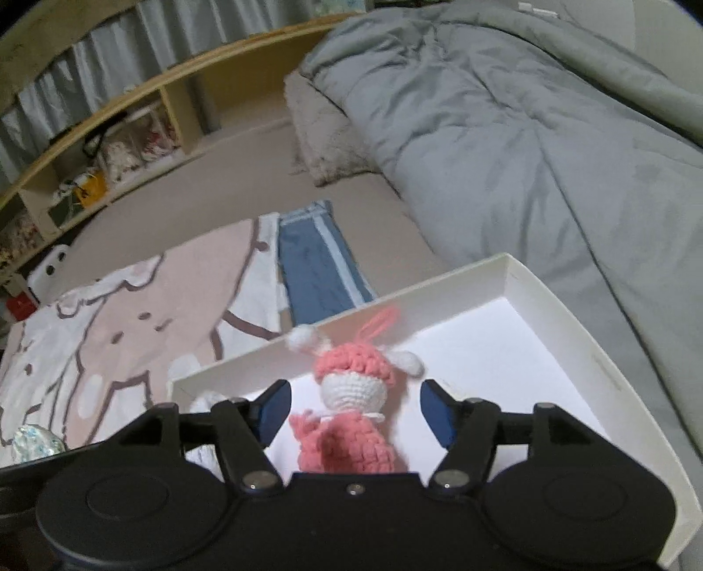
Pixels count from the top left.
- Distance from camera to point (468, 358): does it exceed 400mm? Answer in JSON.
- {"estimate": false}
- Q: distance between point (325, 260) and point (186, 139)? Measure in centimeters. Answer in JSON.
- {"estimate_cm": 80.9}
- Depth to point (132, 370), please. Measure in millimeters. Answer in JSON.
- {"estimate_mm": 321}
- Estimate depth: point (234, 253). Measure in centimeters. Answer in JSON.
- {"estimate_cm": 41.7}
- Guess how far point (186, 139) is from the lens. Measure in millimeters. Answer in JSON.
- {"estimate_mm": 821}
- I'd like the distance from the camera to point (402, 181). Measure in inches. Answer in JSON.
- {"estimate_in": 16.5}
